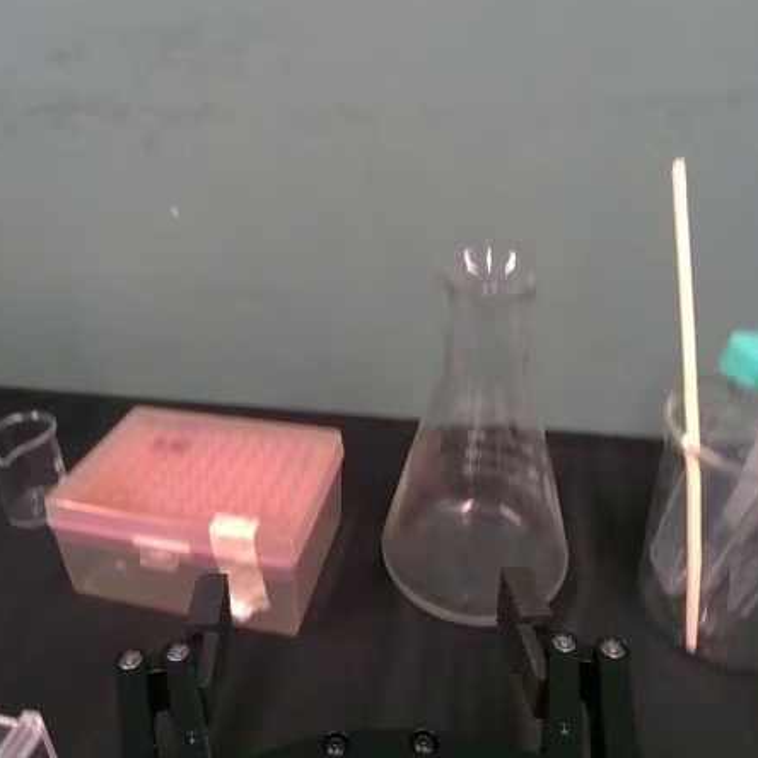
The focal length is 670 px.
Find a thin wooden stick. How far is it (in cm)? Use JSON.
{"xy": [688, 402], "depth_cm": 25.9}
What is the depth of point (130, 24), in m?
0.612
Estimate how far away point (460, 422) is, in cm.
26.5
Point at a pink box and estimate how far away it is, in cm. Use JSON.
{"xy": [200, 504], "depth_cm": 29.0}
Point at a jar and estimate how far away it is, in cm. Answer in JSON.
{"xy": [753, 555], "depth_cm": 24.6}
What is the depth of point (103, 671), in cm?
27.5
